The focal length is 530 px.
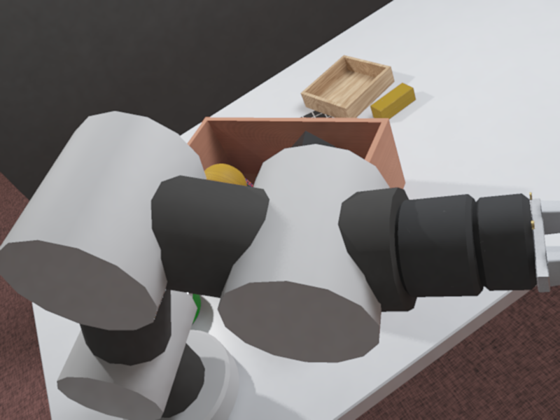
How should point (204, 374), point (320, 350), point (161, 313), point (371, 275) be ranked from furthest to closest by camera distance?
point (204, 374) → point (161, 313) → point (320, 350) → point (371, 275)

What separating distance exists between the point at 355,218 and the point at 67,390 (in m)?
0.367

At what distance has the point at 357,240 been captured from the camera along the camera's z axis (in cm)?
32.8

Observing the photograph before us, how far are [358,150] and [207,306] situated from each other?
0.986 feet

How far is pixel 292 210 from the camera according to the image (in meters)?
0.345

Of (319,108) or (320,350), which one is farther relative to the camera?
(319,108)

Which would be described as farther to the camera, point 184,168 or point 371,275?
point 184,168

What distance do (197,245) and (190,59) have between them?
97.4 centimetres

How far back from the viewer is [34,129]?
115.3 cm

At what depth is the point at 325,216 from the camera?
341 mm

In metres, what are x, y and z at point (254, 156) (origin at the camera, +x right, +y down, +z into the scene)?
(-0.041, -0.085, 0.840)

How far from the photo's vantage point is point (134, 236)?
1.082 ft

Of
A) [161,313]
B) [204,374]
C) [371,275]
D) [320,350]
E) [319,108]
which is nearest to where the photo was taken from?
[371,275]

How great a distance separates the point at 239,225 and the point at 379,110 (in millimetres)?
551

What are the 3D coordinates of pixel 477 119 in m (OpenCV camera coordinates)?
(0.294, -0.135, 0.786)

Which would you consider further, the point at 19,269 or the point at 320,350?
the point at 320,350

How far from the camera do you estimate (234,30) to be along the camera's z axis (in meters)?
1.241

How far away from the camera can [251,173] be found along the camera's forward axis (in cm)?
88.1

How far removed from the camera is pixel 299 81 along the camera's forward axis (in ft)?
3.362

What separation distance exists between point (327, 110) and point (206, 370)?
49.4cm

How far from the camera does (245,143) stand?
0.824 meters

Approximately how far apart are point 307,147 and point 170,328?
0.249 meters

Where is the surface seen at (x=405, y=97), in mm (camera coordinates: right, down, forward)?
(203, -181, 849)
